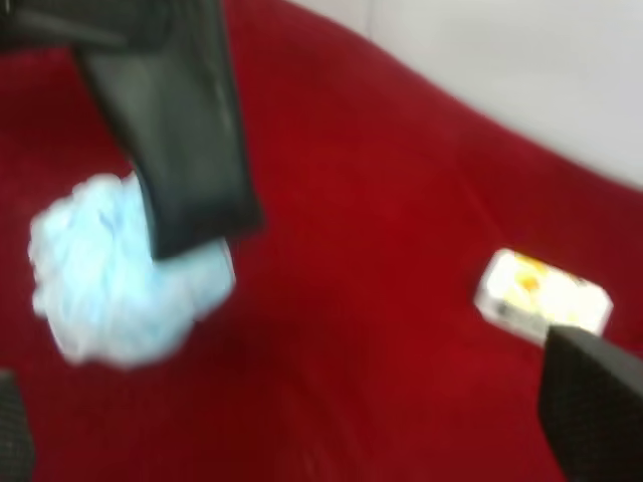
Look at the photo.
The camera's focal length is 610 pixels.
* **pixel (419, 21) vs pixel (179, 353) nearer:** pixel (179, 353)
* **distance pixel (378, 454) to pixel (305, 326):** 0.11 m
* **camera depth of pixel (614, 145):** 0.53 m
* **pixel (80, 442)–pixel (614, 145) distance:** 0.48 m
* **camera-to-pixel (80, 442) distance:** 0.43 m
* **lens-to-pixel (37, 400) distance:** 0.44 m
* **pixel (378, 454) distance from viewpoint:** 0.42 m
* **pixel (305, 326) z distance from camera:** 0.47 m
